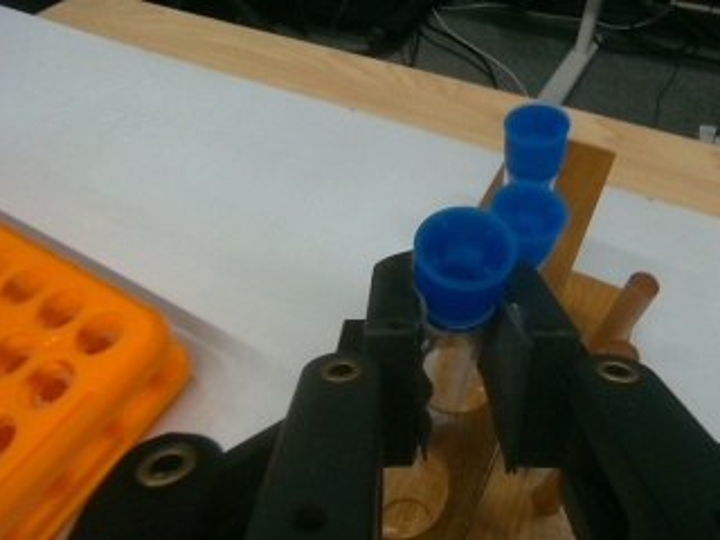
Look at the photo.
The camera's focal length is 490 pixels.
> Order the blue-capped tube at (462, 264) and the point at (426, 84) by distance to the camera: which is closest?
The blue-capped tube at (462, 264) is the nearer one.
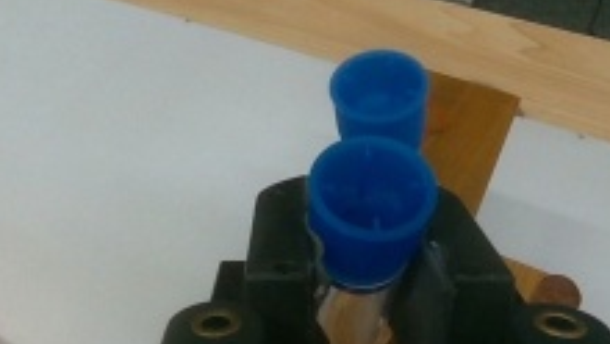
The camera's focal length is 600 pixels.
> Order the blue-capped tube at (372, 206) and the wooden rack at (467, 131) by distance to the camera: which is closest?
The blue-capped tube is the nearer one.
